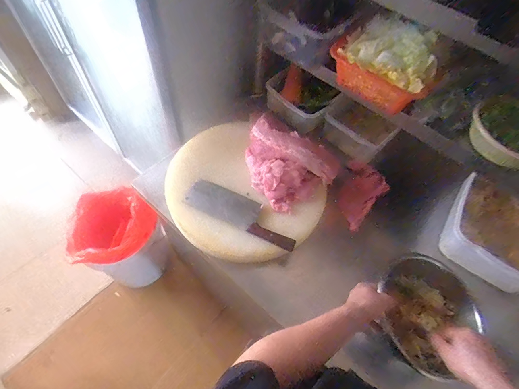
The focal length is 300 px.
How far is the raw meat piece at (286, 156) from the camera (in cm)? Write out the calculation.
Endpoints: (263, 113), (328, 185)
Real size ~ 25.7 cm
Size in the image = sqrt((328 - 263)**2 + (185 - 113)**2) = 97 px
Depth = focal length * real size / size in the image = 300 * 25.7 / 97 = 79.5 cm
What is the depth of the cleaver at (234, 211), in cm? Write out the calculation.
Endpoints: (187, 192), (295, 241)
Real size ~ 29.5 cm
Size in the image = sqrt((295 - 187)**2 + (241 - 192)**2) = 119 px
Depth = focal length * real size / size in the image = 300 * 29.5 / 119 = 74.4 cm
